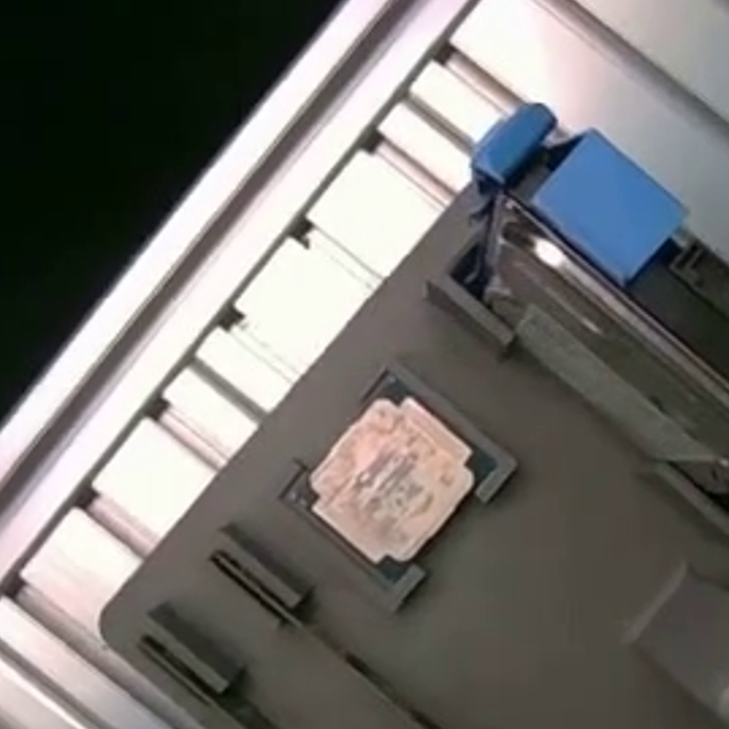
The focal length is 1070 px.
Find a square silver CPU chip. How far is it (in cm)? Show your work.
Position in the image: (397, 475)
Edge pixels: (344, 537), (441, 424)
Span in pixels = √((441 - 344)² + (537 - 424)²) = 149 px
True span ≈ 4.9 cm
Depth = focal length · true span / span in pixels = 1070 · 4.9 / 149 = 35.2 cm
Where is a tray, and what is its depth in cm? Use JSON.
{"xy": [562, 589], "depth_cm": 36.2}
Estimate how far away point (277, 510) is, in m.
0.352
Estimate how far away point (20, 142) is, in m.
1.198
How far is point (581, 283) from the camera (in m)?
0.221
